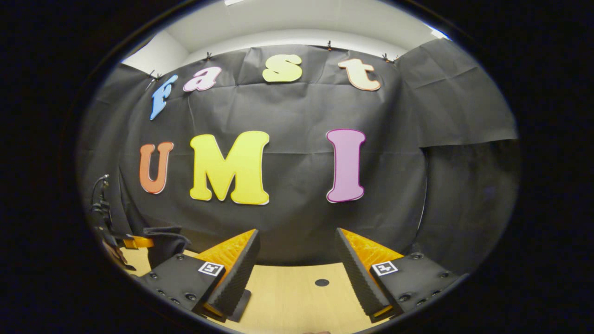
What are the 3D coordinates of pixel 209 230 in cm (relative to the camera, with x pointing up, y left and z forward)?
(-31.4, 40.9, 54.6)

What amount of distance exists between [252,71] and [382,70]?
0.81 meters

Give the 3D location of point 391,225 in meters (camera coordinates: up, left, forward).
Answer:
(-0.318, -0.483, 0.607)

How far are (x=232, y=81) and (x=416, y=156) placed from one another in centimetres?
111.8

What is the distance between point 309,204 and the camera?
22.60 inches

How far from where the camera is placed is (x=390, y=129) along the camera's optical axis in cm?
62.0

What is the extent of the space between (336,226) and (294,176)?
1.015 ft

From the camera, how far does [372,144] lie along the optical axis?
606 mm

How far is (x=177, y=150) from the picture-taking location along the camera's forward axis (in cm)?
56.8

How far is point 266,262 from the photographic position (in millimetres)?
570

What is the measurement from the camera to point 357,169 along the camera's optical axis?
57.8 centimetres

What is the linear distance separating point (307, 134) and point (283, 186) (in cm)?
26.1

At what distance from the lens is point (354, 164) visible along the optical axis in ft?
1.89

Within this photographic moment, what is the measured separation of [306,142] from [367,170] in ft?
0.98

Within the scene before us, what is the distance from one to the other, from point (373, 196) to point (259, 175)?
20.05 inches

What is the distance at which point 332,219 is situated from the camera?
1.931 ft

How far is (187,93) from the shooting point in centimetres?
60.5

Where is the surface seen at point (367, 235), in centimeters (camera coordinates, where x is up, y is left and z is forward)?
(-35.4, -33.6, 59.8)
